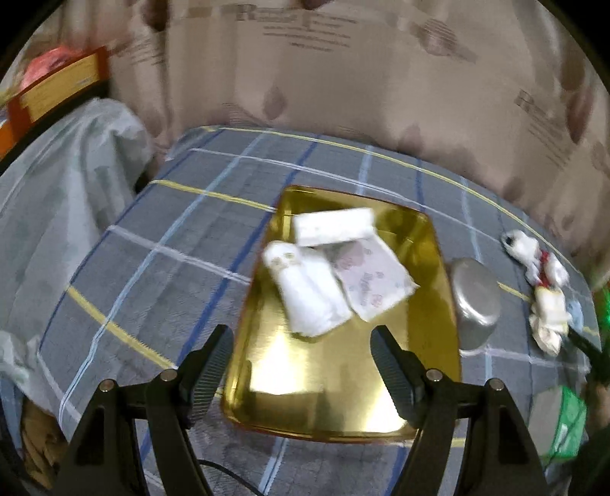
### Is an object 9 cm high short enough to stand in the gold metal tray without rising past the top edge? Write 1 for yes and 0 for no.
0

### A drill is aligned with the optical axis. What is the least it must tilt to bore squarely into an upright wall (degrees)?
51

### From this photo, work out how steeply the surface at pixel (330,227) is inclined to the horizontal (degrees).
32

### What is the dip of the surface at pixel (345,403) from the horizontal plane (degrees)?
1

